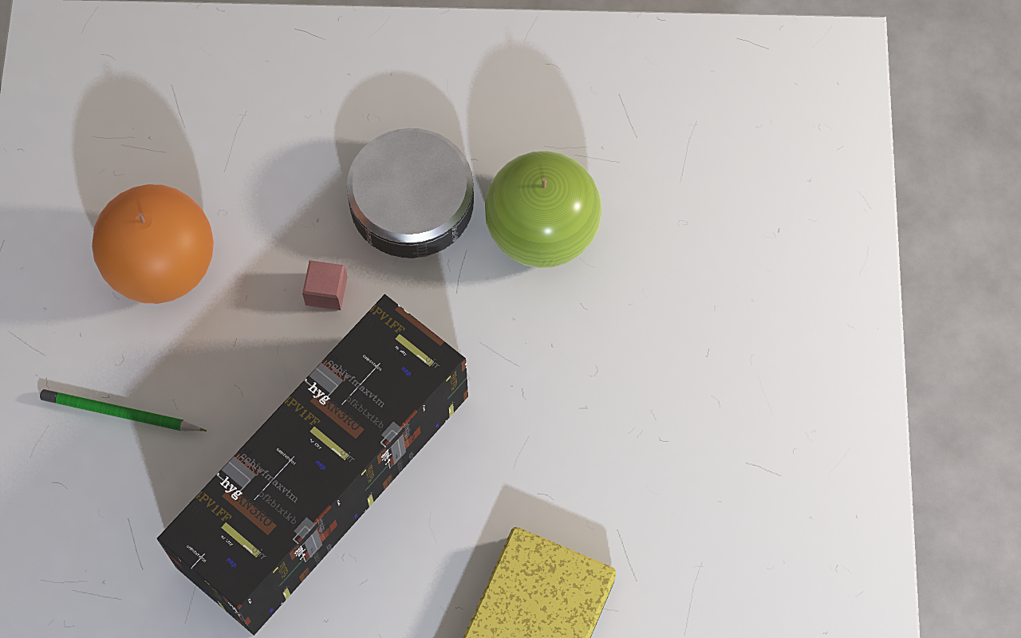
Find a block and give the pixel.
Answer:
[325,285]

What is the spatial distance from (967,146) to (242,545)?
1.257 metres

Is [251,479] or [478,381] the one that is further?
[478,381]

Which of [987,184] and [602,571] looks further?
[987,184]

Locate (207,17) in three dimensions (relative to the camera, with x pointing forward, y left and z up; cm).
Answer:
(137.0, 21.7, 21.6)

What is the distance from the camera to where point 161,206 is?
1.237 metres

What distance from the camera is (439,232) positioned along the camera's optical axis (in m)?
1.273

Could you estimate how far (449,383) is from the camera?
3.947 ft

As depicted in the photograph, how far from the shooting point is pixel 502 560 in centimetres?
120.0

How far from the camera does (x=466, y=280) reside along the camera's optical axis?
4.250 feet

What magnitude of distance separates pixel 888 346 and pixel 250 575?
450 mm

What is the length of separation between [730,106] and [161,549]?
1.624 feet

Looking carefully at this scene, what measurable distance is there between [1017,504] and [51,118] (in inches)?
44.59

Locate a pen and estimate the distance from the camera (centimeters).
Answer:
(117, 411), 125.3 centimeters

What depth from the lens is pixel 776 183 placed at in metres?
1.322

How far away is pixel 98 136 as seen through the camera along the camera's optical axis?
1335 millimetres

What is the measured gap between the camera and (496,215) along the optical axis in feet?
4.110

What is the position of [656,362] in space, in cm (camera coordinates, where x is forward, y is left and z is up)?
(127.4, -9.7, -2.9)

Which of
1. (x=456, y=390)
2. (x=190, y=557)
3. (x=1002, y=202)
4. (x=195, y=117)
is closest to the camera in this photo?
(x=190, y=557)
